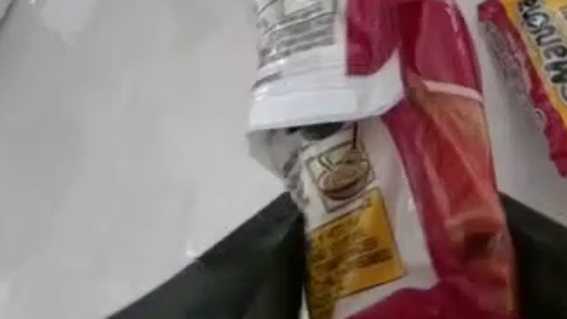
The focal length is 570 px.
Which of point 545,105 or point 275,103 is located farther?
point 545,105

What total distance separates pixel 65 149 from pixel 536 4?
0.27 metres

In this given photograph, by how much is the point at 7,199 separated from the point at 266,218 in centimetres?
26.2

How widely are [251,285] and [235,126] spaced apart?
0.25 metres

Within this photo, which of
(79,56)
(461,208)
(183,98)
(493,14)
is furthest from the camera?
(79,56)

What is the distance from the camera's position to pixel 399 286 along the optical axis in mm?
84

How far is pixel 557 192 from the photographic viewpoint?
0.823 feet

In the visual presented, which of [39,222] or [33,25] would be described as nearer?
[39,222]

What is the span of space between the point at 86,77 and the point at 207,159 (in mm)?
113

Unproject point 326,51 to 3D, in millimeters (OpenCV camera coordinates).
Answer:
(8, -19, 98)

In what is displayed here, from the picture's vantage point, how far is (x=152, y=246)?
0.917 ft

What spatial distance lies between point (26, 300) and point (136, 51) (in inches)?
6.50

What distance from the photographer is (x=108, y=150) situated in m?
0.32

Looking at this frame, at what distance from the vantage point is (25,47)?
0.39 meters

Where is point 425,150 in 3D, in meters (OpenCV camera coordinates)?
(0.022, -0.001, 0.087)

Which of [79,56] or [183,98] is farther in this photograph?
[79,56]

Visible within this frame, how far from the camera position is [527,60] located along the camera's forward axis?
0.26 m

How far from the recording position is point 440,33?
9.4 cm

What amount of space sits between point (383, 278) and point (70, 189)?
0.26 meters

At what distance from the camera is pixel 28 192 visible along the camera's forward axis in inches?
12.42

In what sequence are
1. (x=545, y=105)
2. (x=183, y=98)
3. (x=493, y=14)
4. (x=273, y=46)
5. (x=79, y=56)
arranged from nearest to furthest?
(x=273, y=46), (x=545, y=105), (x=493, y=14), (x=183, y=98), (x=79, y=56)

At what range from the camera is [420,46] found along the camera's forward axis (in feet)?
0.31

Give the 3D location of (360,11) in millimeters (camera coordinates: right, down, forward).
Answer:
(14, -26, 97)
